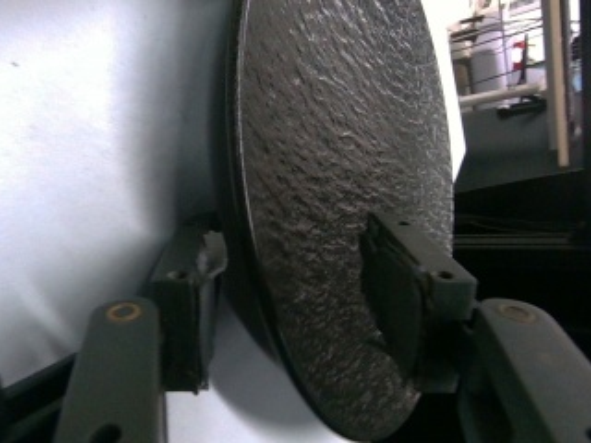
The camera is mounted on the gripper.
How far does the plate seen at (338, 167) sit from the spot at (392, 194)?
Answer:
0.059 m
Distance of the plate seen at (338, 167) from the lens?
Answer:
0.164 m
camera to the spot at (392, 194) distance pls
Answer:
0.213 m
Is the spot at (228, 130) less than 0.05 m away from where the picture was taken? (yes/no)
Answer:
no
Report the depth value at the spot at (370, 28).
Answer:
0.193 m
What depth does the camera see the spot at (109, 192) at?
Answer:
0.086 m
